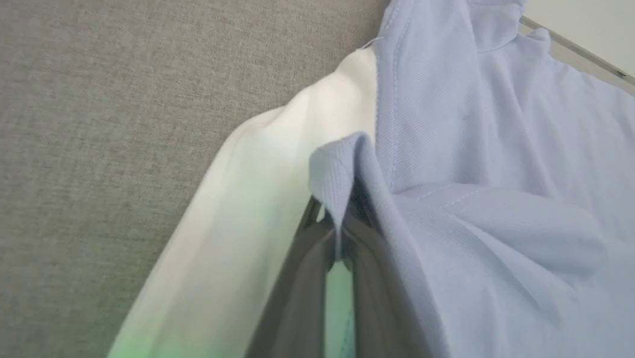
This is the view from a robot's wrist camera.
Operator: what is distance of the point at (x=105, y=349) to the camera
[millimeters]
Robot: around 89 millimeters
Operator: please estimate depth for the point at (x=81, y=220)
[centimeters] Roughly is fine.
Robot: around 10 centimeters
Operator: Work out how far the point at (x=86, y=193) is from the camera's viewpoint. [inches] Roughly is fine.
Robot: around 4 inches
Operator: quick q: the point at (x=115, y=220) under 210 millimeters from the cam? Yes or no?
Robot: yes
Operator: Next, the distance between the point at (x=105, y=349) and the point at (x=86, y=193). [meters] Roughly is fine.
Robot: around 0.05 meters
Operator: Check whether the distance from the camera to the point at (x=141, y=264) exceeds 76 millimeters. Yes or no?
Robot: yes
